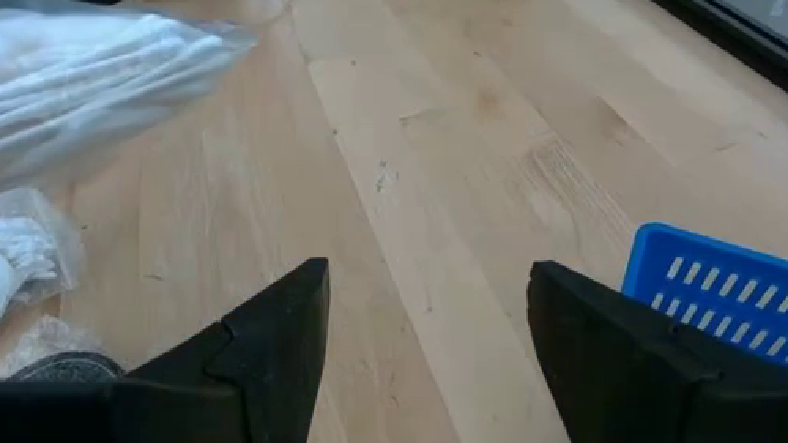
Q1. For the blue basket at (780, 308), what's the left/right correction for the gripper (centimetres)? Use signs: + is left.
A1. -15.9

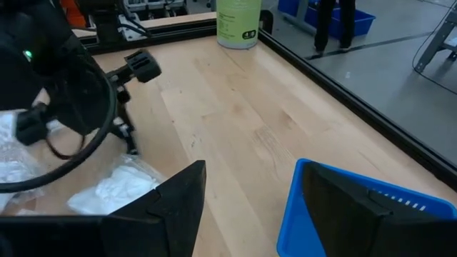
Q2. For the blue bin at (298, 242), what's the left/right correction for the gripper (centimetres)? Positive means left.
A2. -6.3

